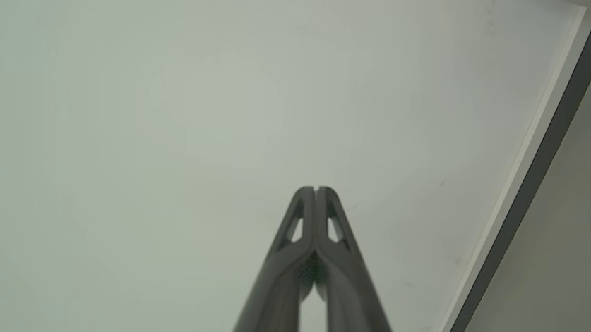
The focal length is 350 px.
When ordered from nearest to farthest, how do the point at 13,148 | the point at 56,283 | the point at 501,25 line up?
1. the point at 501,25
2. the point at 13,148
3. the point at 56,283

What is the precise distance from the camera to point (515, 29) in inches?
19.35

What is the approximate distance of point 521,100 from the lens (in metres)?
0.542

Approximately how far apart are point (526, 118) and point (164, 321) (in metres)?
0.866

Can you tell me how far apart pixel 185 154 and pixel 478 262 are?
631mm

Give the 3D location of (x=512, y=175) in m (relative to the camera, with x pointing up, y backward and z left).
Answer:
(-0.016, -0.606, -0.402)

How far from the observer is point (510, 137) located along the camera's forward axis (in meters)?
0.573

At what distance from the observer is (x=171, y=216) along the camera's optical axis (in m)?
0.666

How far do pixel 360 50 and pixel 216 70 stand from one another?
0.220m

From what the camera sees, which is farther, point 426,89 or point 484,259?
point 484,259

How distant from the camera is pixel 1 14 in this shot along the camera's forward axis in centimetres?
50.5

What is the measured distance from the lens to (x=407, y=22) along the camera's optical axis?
0.493 meters

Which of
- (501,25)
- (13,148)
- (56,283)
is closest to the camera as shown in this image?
(501,25)

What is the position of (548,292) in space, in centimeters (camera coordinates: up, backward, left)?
(-23.3, -58.4, -46.5)

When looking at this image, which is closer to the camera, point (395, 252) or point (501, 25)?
point (501, 25)

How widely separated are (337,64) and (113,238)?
21.47 inches

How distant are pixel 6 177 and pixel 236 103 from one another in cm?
44.5

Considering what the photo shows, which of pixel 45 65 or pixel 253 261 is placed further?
pixel 253 261

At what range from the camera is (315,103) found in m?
0.555

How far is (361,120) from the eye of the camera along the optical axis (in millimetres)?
565

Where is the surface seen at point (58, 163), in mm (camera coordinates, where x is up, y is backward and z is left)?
(3, -619, 412)

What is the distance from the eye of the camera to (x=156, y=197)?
2.122 feet

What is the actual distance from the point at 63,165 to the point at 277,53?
0.423m
